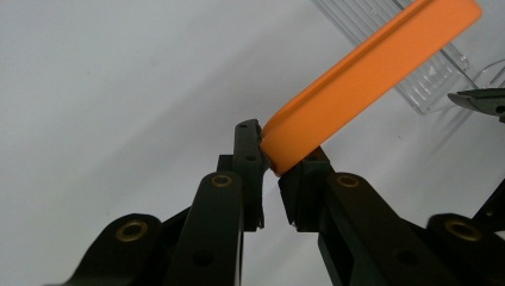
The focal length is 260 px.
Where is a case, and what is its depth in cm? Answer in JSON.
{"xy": [368, 66], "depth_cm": 8.2}
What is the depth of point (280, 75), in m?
0.279
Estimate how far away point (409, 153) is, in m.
0.287
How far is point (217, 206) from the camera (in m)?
0.066
